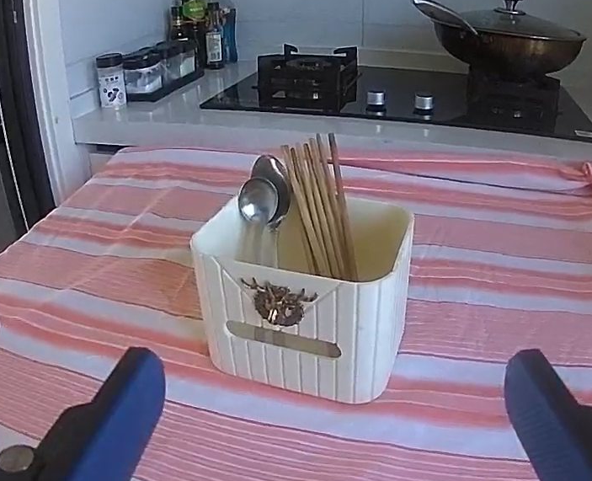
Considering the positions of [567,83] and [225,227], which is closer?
[225,227]

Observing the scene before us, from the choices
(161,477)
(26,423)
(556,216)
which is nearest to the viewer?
(161,477)

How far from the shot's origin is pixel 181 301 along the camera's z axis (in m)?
0.542

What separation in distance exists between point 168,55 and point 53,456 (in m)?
1.137

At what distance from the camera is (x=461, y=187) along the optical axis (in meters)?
0.748

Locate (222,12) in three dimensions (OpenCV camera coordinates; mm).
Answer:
(-202, -600, 1267)

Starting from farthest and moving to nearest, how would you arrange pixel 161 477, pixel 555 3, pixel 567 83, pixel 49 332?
pixel 567 83 > pixel 555 3 > pixel 49 332 > pixel 161 477

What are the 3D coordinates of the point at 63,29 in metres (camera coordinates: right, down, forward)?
(-0.463, -0.404, 0.880)

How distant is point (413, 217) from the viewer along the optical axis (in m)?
0.430

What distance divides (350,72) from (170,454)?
944mm

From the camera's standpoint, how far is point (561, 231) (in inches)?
25.03

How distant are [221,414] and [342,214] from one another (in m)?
0.203

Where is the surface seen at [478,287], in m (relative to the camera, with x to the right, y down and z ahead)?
(0.199, 0.054, 0.541)

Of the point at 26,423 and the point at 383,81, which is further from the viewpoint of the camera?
the point at 383,81

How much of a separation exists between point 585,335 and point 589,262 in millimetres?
152

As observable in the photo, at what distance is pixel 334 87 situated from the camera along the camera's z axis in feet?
3.377

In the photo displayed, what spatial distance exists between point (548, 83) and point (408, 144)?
1.247 feet

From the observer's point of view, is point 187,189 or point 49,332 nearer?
point 49,332

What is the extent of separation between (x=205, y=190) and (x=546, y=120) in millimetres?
633

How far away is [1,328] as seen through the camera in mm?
497

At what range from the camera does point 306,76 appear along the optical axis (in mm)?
1054

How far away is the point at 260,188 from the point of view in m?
0.471

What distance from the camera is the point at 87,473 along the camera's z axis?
0.083 metres
